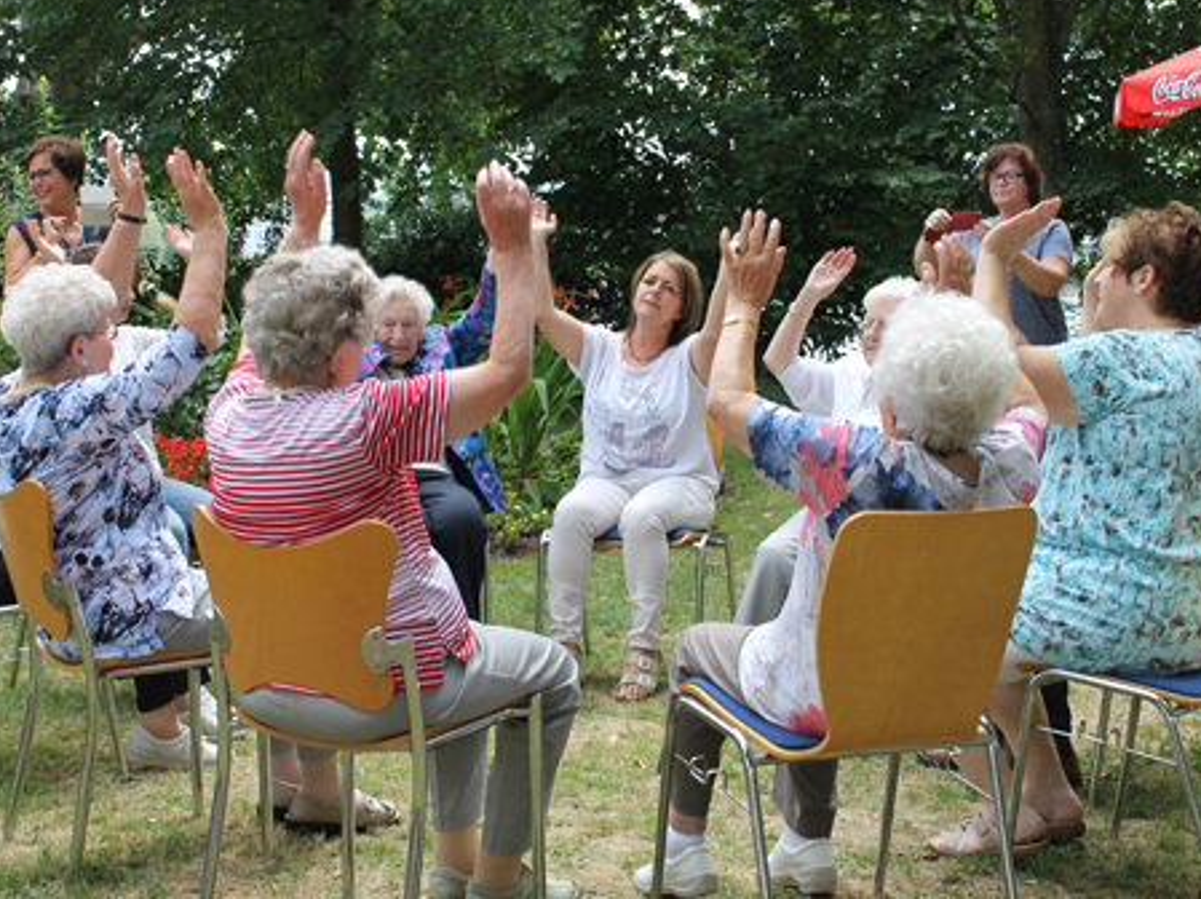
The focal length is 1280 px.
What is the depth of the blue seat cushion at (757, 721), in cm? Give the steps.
Edge pixels: (687, 680), (816, 746)
Real span ≈ 27.2 cm
Span in pixels = √((816 − 687)² + (746 − 680)²) = 145 px
Distance from the camera = focal length × real span ÷ span in pixels = 1280 × 27.2 ÷ 145 = 240.1 cm
